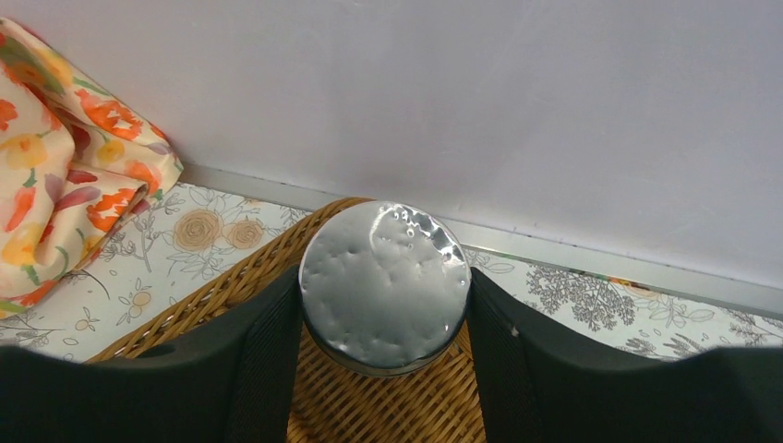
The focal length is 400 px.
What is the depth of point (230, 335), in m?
0.08
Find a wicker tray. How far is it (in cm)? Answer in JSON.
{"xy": [416, 406], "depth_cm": 25.2}
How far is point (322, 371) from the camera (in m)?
0.26
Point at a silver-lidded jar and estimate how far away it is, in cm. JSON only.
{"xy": [384, 271], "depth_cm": 12.7}
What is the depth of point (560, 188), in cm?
27.2
